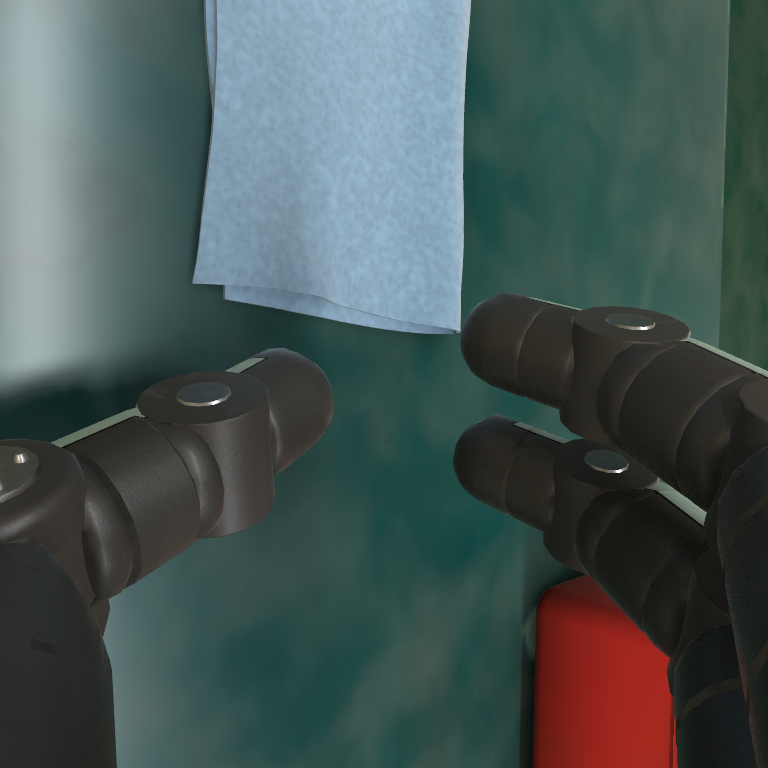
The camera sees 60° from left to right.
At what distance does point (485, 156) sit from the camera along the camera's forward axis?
26.0 cm

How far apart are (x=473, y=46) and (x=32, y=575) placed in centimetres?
24.4

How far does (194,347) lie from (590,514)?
0.115 m

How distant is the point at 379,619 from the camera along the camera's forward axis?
23.4 cm

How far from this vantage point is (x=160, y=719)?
0.183 metres

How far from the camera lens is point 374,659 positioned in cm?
23.3

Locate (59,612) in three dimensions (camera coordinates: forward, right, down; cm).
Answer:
(7.5, -3.7, 2.6)

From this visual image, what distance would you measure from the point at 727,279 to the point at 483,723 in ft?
1.029

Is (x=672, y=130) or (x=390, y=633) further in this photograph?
(x=672, y=130)

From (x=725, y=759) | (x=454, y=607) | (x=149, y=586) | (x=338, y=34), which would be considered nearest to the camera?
(x=725, y=759)

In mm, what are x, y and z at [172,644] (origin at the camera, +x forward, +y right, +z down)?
(184, -59, 73)

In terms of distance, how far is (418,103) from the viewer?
0.231 meters

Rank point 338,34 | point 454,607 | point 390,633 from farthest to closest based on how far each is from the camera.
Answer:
point 454,607
point 390,633
point 338,34

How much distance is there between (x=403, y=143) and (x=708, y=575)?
174mm

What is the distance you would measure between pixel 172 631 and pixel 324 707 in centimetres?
6.5

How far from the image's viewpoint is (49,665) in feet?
0.222

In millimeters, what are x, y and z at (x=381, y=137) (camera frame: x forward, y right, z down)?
(223, -1, -83)

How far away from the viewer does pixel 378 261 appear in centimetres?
22.4

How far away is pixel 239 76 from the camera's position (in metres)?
0.187

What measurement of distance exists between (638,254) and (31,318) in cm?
28.4

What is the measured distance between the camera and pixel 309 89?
20.4 centimetres

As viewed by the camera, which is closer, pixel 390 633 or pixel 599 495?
pixel 599 495

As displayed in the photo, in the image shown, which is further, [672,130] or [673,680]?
[672,130]
